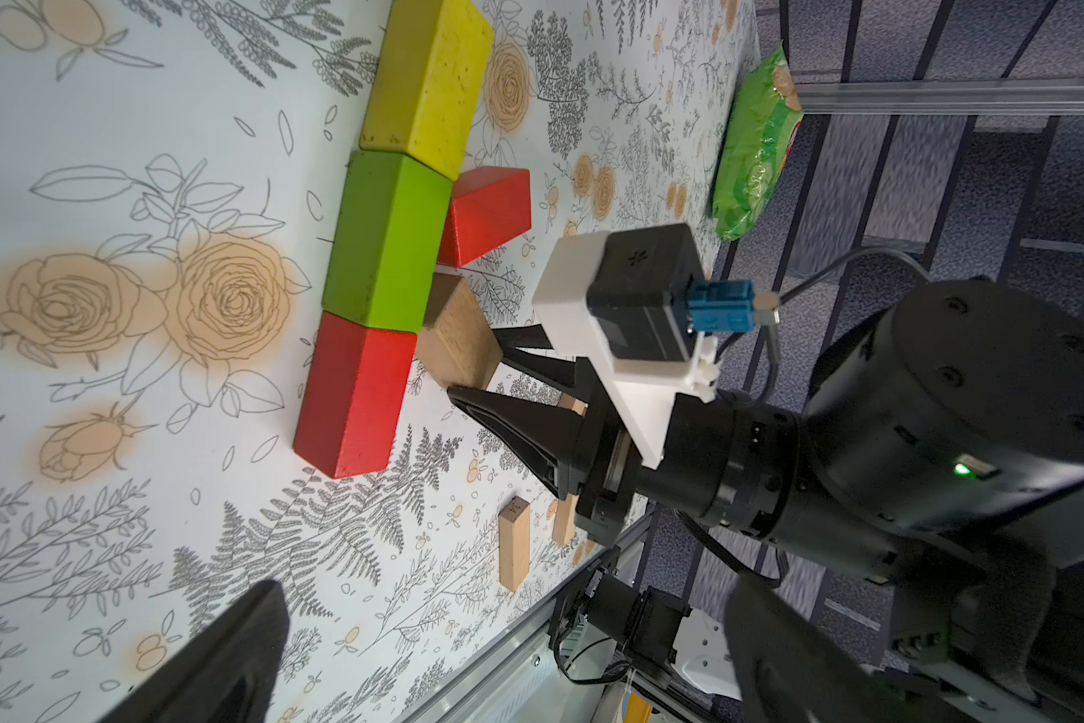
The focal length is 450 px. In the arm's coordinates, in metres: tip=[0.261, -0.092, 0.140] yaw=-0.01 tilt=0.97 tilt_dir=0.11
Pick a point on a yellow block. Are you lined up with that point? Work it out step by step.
Yellow block: pixel (428, 76)
Spot straight below the gripper: (214, 418)
Gap right in the image ≈ 0.079 m
Gap up in the image ≈ 0.107 m
Image right, in the arm's axes = (cos(yaw), sin(yaw)) = (cos(-0.01), sin(-0.01)) = (1.000, -0.010)
Image up, in the arm's axes = (-sin(yaw), cos(yaw)) = (0.010, 1.000)
Move = gap right × image right + gap up × image up = 0.079 × (1.000, -0.010) + 0.107 × (0.010, 1.000) = (0.080, 0.106) m
Goal = tip + move = (0.261, -0.092) + (0.080, 0.106) = (0.341, 0.014) m
Distance to move = √(0.080² + 0.106²) = 0.133 m
Lined up (within 0.02 m)? 0.133 ≥ 0.02, so no
